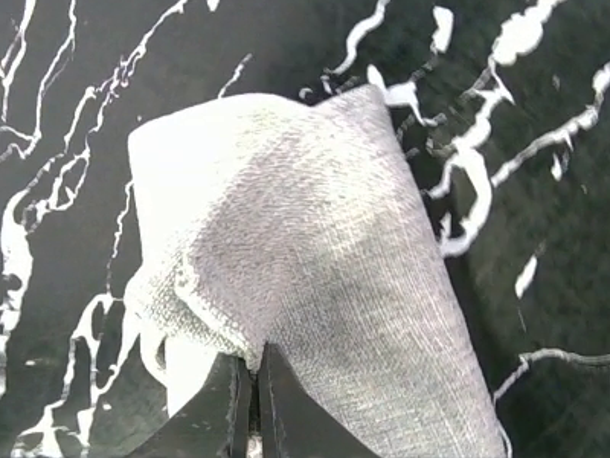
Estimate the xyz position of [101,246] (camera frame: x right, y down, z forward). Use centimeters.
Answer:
(-7.2, 0.6, 20.8)

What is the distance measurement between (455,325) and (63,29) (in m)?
0.173

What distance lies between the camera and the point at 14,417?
0.221 m

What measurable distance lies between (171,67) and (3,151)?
8.2 cm

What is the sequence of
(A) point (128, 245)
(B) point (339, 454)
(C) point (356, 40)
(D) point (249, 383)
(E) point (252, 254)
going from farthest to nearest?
(A) point (128, 245)
(C) point (356, 40)
(E) point (252, 254)
(D) point (249, 383)
(B) point (339, 454)

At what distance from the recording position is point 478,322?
15.9cm

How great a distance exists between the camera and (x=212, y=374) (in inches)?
4.58

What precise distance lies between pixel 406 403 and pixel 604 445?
0.051 meters

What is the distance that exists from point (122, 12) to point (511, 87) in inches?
5.15

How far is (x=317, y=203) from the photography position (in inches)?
5.59

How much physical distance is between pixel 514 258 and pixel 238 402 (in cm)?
8.9

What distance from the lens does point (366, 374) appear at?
14.3cm

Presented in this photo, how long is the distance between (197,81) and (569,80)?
0.355 ft

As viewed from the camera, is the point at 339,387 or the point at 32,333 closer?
the point at 339,387

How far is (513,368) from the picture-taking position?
155 mm

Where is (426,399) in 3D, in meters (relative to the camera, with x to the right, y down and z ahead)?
(0.029, 0.041, 0.141)

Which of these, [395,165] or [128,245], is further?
[128,245]

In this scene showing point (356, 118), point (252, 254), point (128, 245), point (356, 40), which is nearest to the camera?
point (252, 254)

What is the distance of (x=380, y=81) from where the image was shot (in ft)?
0.565

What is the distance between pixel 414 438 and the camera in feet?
0.461

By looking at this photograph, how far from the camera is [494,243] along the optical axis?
15.9 cm

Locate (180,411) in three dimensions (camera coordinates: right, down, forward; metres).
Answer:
(-0.020, 0.030, 0.095)

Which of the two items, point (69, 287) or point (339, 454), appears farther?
point (69, 287)
